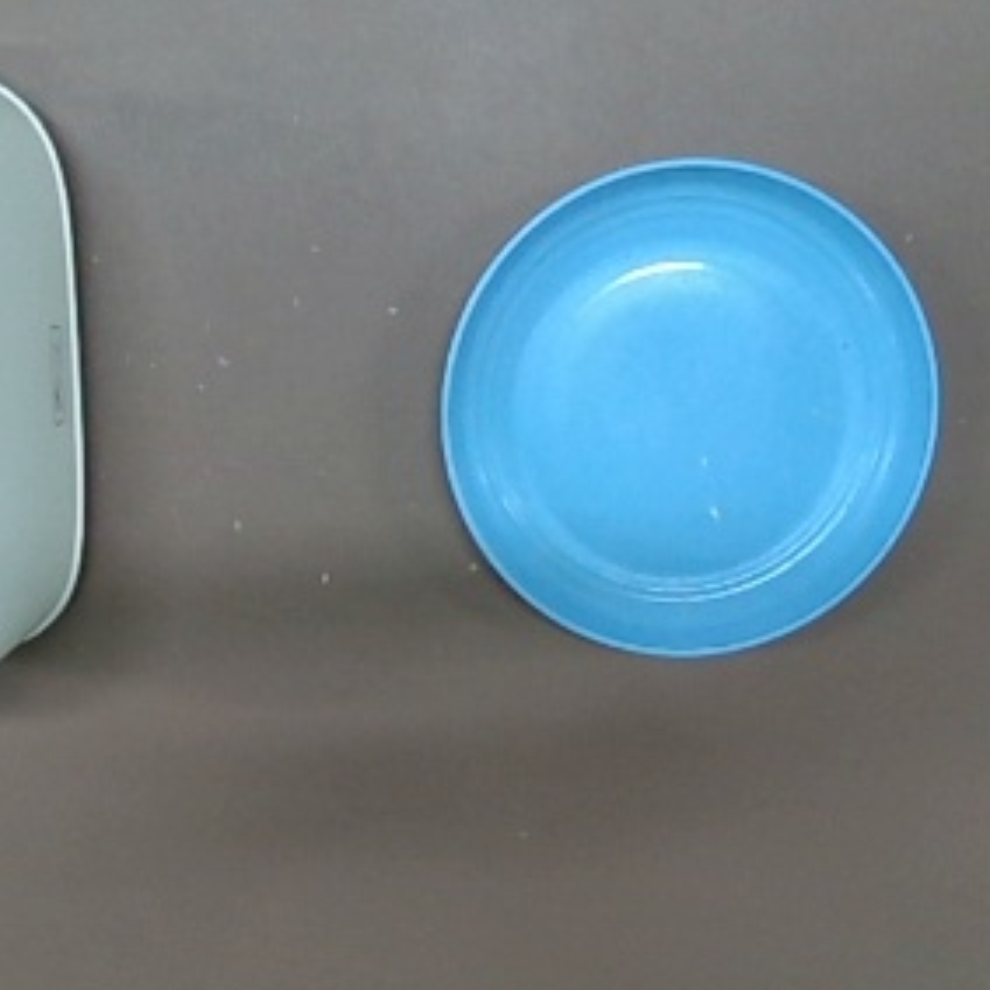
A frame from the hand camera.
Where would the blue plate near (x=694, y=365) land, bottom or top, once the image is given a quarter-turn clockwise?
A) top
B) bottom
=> B
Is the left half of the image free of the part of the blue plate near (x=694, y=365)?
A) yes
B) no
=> A
